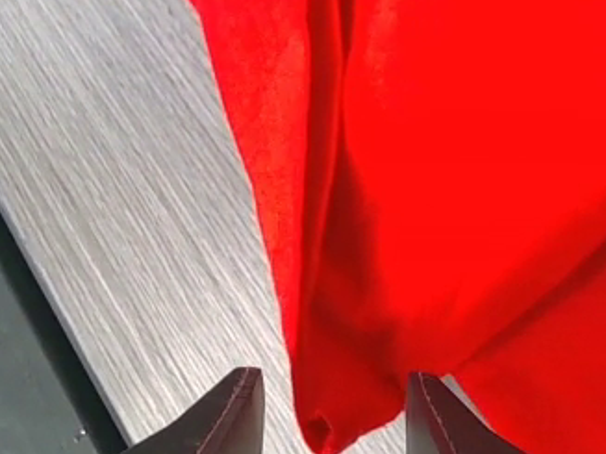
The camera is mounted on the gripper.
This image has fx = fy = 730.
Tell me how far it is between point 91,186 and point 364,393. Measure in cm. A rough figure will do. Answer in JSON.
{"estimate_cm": 14}
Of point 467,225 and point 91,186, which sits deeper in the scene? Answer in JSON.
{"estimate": "point 91,186"}
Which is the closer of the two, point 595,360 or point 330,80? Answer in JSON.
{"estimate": "point 595,360"}
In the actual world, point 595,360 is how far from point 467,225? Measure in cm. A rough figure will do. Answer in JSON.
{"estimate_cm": 4}
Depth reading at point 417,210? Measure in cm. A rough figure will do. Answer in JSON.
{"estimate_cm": 15}
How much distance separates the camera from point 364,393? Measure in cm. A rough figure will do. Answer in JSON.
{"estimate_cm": 16}
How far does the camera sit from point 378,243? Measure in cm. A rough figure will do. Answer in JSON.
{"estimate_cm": 16}
